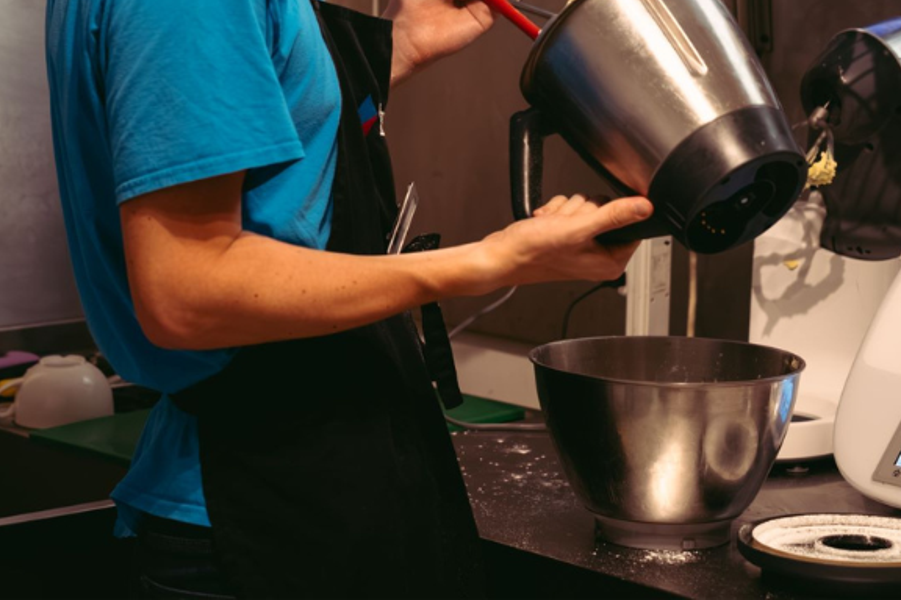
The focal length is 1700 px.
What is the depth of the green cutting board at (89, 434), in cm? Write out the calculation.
Edge pixels: (28, 435), (149, 414)
True span ≈ 15.5 cm
Span in pixels = √((149 - 28)² + (435 - 414)²) = 123 px
Distance = focal length · true span / span in pixels = 1700 · 15.5 / 123 = 214.2 cm
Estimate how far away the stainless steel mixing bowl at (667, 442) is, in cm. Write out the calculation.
Edge pixels: (533, 367), (805, 367)
True span ≈ 25.1 cm
Span in pixels = 805 - 533 = 272 px
Distance = focal length · true span / span in pixels = 1700 · 25.1 / 272 = 156.9 cm
